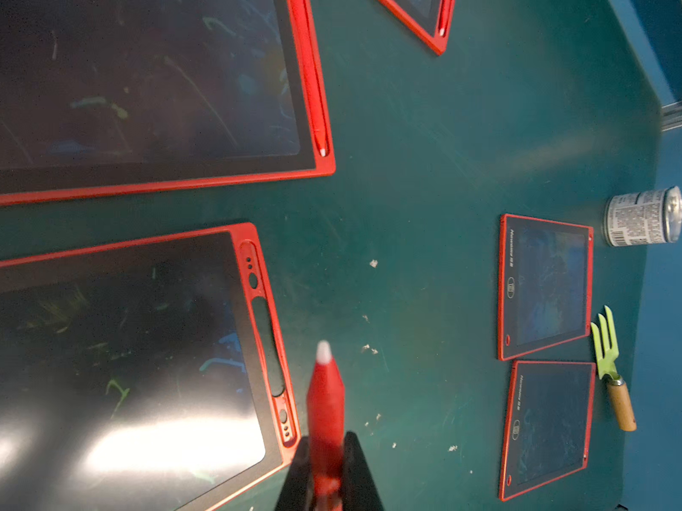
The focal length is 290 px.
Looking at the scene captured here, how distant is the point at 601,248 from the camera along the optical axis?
0.439 m

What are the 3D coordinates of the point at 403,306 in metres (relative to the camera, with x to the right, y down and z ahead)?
(0.049, 0.039, 0.227)

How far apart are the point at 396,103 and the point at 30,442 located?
276mm

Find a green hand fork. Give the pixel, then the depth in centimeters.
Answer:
(608, 353), 44.7 centimeters

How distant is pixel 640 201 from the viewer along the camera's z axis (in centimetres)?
41.8

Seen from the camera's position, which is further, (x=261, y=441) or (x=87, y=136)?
(x=261, y=441)

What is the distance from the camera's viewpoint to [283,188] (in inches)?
6.97

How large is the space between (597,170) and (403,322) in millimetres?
400

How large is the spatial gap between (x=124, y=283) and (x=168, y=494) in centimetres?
10.4

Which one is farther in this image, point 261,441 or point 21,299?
point 261,441

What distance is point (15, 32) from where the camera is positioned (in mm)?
116

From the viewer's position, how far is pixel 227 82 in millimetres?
159

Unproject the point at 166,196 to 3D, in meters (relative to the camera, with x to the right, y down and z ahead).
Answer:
(-0.089, -0.027, 0.143)

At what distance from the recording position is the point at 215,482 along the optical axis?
5.79 inches

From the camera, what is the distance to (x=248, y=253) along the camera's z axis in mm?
163

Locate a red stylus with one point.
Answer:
(325, 398)

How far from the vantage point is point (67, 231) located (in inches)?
4.78

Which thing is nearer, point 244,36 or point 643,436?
point 244,36

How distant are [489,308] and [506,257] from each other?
0.052 meters
